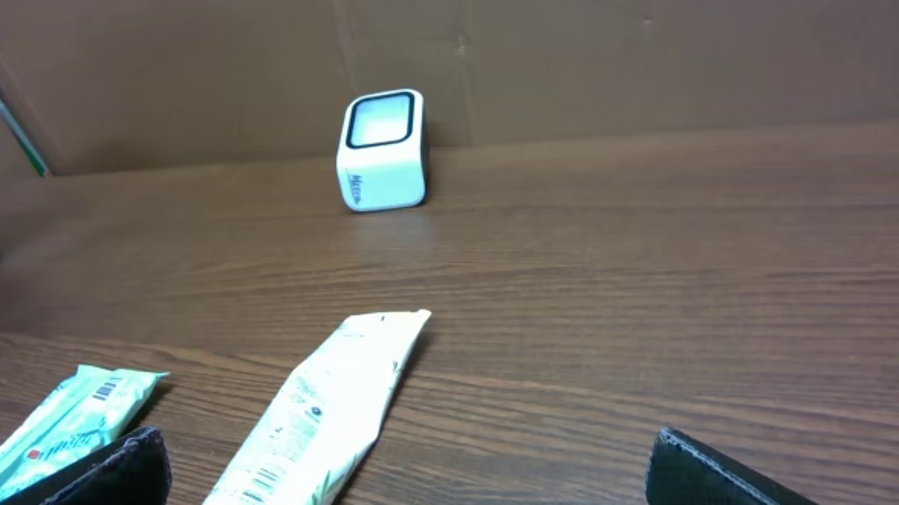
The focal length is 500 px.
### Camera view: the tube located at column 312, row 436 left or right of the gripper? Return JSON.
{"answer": "left"}

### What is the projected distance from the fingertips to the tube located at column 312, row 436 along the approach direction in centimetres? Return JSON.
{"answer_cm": 13.8}

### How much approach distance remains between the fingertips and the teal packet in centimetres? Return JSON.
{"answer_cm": 18.9}

